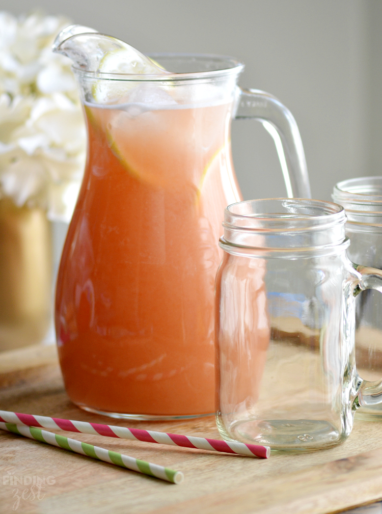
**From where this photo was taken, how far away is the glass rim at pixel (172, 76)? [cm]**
About 60.7 cm

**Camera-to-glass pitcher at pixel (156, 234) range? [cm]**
About 62.5 cm

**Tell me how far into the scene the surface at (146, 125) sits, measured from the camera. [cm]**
About 61.8 cm

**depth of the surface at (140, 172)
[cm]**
About 62.4 cm

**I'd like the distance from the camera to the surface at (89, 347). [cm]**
About 64.5 cm

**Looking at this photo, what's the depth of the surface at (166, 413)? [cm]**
About 64.3 cm

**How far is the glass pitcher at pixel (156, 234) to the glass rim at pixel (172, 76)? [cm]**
About 9.5 cm

